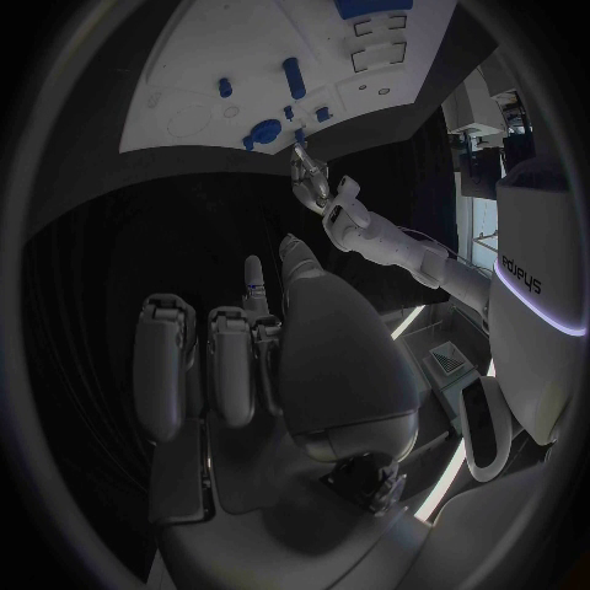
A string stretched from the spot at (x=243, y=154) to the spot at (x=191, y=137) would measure 182 millimetres.
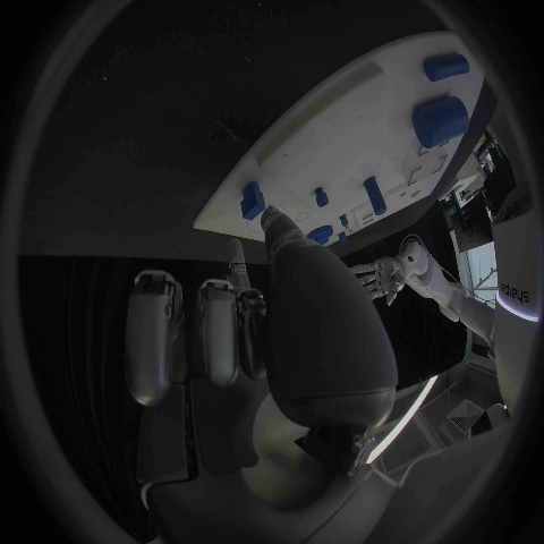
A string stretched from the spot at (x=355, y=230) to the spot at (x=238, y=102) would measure 415 millimetres.
